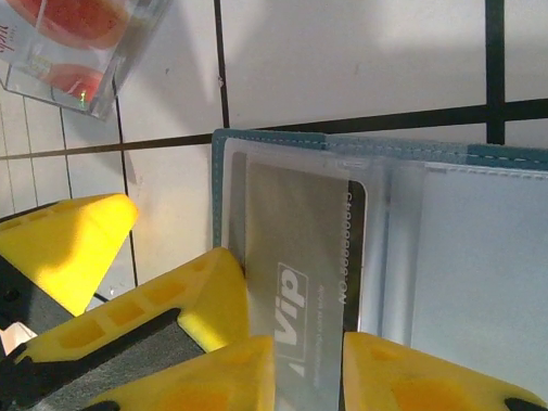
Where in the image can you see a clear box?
(65, 26)

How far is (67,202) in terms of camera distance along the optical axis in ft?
0.701

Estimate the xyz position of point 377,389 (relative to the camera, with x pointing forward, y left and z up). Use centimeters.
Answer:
(6.6, -1.6, -2.9)

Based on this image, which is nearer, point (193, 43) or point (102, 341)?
point (102, 341)

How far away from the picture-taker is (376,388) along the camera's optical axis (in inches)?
2.61

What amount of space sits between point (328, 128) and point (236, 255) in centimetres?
5.4

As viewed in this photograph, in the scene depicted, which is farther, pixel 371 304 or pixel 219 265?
pixel 219 265

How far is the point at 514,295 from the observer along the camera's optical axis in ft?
0.282

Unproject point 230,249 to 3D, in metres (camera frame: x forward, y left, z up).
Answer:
(0.150, 0.015, -0.015)

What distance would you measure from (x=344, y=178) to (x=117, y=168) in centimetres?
17.6

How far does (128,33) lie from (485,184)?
173 mm

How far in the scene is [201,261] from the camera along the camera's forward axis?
136 millimetres

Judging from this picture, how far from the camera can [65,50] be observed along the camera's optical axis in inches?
8.19

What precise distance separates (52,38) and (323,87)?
147 millimetres

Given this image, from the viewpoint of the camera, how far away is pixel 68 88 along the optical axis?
230mm

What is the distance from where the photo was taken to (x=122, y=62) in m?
0.214

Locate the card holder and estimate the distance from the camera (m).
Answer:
(515,259), 0.085 m

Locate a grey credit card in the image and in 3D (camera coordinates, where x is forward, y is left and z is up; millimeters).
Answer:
(298, 248), at (121, -7, -12)

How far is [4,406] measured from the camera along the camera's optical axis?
0.311 ft
